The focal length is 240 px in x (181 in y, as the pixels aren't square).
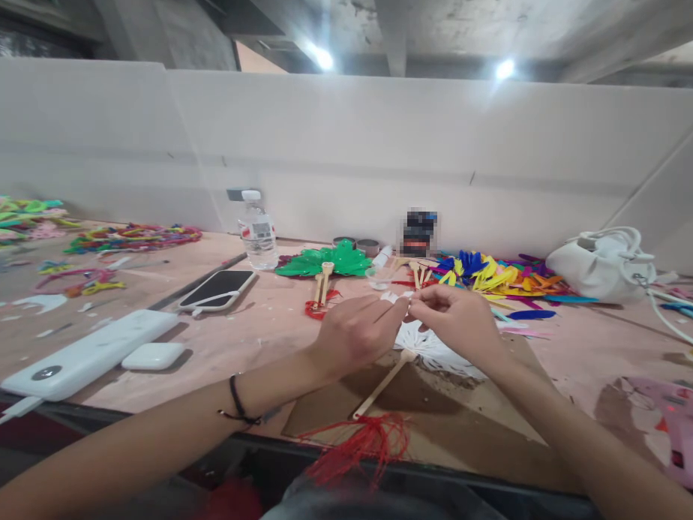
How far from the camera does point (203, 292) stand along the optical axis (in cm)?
48.1

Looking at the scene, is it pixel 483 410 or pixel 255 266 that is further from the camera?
pixel 255 266

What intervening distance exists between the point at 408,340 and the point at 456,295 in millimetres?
158

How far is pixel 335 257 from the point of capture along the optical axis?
1.964 ft

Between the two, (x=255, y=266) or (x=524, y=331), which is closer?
(x=524, y=331)

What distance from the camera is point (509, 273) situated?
0.534 m

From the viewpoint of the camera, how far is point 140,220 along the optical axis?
882 mm

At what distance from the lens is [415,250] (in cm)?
64.5

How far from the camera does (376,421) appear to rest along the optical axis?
25.2 cm

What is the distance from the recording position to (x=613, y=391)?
27.7 centimetres

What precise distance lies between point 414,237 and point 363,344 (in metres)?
0.487

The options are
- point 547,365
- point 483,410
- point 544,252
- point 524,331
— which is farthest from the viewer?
point 544,252

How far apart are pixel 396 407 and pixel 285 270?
412 millimetres

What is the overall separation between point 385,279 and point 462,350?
0.320 m

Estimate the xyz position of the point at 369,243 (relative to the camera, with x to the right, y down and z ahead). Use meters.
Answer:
(0.068, -0.061, 0.674)

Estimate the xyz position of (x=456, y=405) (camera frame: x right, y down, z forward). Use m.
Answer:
(0.128, 0.226, 0.264)

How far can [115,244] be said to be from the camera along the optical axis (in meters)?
0.688

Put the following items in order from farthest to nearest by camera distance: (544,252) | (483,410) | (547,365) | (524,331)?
1. (544,252)
2. (524,331)
3. (547,365)
4. (483,410)

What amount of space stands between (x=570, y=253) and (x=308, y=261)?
0.632 metres

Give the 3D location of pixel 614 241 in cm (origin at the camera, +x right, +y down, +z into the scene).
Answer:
(60.6, -5.5, 47.3)

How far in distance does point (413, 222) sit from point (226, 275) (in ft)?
1.566

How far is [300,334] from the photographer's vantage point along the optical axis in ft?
1.257
